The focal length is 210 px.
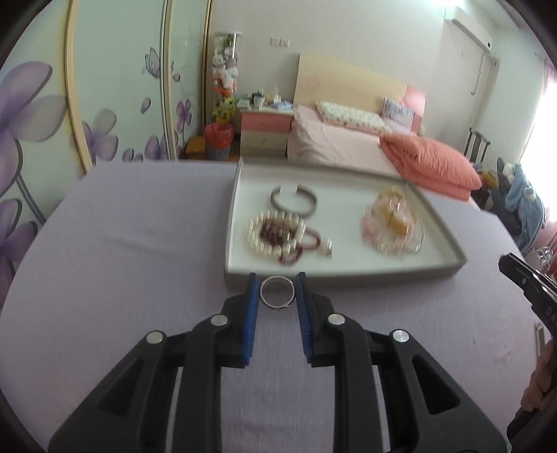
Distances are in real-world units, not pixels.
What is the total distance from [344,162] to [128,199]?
1.078m

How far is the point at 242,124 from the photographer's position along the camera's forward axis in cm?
171.1

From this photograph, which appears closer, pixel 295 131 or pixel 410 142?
pixel 410 142

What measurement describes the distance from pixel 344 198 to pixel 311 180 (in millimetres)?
63

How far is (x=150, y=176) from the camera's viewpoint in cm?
31.7

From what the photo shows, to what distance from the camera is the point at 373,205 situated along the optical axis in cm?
32.6

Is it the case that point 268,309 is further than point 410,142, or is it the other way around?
point 410,142

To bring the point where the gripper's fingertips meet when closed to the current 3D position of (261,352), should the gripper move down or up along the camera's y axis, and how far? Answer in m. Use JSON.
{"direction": "down", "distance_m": 0.070}

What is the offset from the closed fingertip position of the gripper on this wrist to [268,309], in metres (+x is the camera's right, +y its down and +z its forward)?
(-0.008, 0.041, 0.059)

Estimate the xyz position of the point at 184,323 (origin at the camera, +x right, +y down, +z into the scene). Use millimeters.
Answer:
(-84, 86, 166)

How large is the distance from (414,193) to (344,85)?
191.7 cm

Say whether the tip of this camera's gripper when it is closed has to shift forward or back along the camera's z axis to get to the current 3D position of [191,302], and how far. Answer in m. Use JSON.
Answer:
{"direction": "forward", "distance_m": 0.052}

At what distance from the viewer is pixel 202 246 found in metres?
0.230

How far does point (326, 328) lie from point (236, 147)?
6.837 ft

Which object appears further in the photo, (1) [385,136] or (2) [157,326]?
(1) [385,136]

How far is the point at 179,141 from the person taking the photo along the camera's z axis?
1414 mm

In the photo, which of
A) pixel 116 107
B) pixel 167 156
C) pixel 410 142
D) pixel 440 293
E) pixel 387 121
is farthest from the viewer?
pixel 387 121

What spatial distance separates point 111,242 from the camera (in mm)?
211

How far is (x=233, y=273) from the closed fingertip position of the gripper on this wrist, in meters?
0.058

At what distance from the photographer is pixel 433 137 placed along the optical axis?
2.038m

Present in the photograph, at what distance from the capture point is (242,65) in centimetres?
158.6

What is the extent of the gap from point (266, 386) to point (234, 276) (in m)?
0.100

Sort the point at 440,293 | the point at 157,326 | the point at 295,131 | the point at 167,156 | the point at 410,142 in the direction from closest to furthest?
the point at 157,326, the point at 440,293, the point at 410,142, the point at 167,156, the point at 295,131

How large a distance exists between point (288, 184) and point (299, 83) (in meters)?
1.879

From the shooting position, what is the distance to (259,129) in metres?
1.752

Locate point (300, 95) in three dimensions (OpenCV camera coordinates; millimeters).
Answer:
(223, -1264, 1766)

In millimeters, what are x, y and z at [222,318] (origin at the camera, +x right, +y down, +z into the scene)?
(-21, 35, 75)
